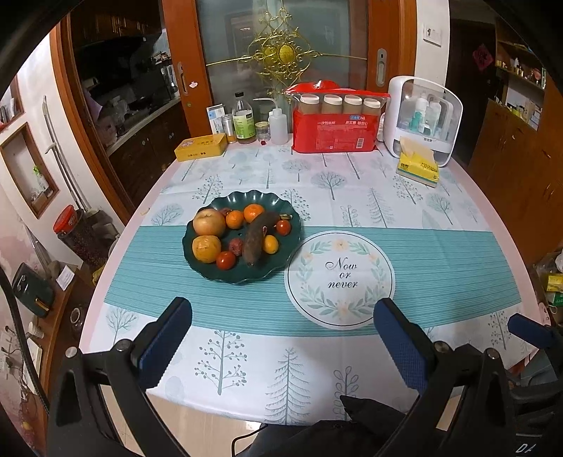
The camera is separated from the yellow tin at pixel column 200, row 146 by 67.0 centimeters.
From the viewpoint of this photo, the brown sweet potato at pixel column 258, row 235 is 37.1 centimeters away.
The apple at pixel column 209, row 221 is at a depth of 39.5 centimeters.
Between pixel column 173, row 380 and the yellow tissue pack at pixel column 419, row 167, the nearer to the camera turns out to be pixel column 173, row 380.
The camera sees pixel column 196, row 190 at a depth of 57.1 centimeters.
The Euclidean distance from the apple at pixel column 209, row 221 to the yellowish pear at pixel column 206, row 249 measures 5.8 centimeters.
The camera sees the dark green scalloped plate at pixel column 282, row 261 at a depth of 37.3 centimeters.
